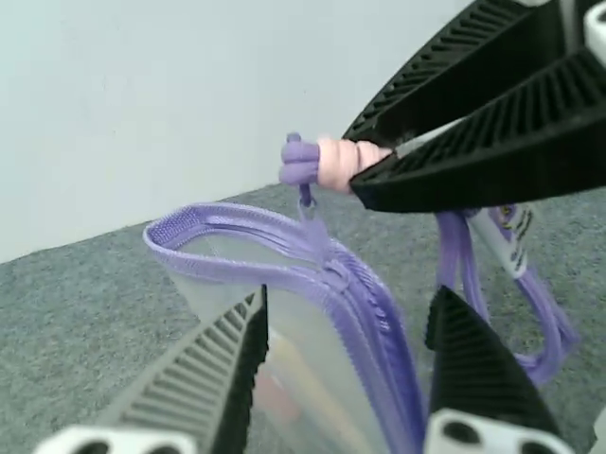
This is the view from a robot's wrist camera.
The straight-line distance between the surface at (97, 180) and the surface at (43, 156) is 6.3 cm.
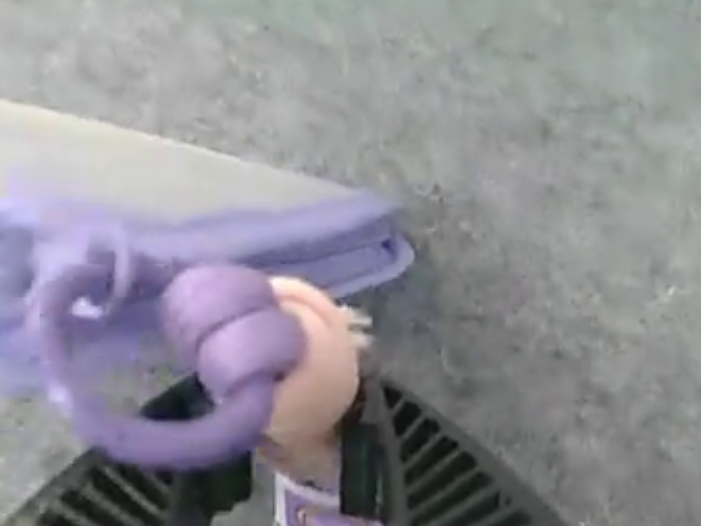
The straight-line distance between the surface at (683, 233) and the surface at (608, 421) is 6.6 cm.
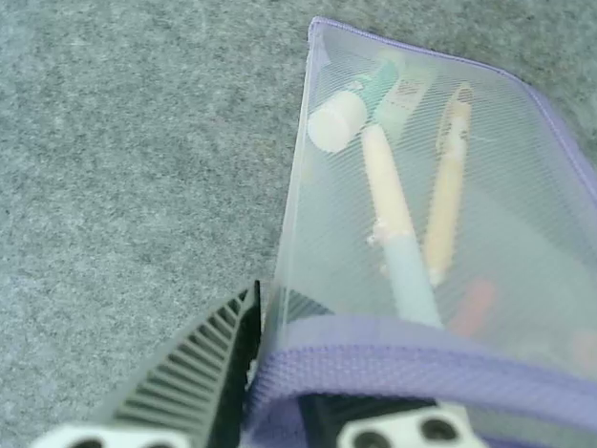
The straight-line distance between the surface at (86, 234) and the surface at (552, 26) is 29.4 cm.
